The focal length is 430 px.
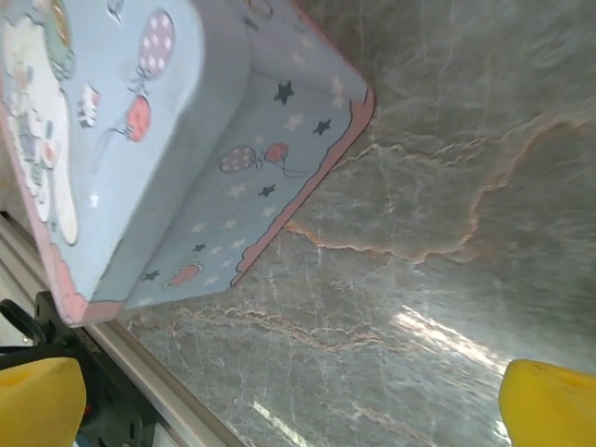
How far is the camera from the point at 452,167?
0.436ft

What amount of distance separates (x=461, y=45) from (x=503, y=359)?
3.73 inches

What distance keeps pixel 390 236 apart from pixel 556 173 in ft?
0.175

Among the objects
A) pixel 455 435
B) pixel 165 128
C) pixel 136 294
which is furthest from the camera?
pixel 136 294

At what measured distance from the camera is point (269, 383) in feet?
0.630

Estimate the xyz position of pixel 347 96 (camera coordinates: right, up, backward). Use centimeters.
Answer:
(1.6, 4.1, -13.8)

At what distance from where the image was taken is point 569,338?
114 millimetres

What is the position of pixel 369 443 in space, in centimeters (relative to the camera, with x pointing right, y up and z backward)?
(2.7, -8.1, -15.8)

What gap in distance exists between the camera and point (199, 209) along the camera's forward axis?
0.136 meters

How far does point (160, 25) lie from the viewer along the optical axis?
10.3 centimetres

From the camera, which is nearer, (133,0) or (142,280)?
(133,0)

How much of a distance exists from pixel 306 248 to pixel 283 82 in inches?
3.03

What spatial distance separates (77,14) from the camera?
13.6 centimetres

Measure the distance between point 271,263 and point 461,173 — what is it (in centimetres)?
9.0

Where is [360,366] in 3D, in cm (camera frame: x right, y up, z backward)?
(2.3, -5.3, -15.9)

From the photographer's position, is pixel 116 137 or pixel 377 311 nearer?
pixel 116 137

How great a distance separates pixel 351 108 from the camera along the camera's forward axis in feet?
0.468

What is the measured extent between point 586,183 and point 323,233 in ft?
0.289

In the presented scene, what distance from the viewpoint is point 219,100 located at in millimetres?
104

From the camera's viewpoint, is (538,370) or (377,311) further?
(377,311)

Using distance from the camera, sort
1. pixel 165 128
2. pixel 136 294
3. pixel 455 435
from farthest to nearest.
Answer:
pixel 136 294, pixel 455 435, pixel 165 128

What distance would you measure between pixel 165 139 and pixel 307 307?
0.316 feet

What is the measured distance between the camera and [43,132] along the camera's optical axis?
165 mm
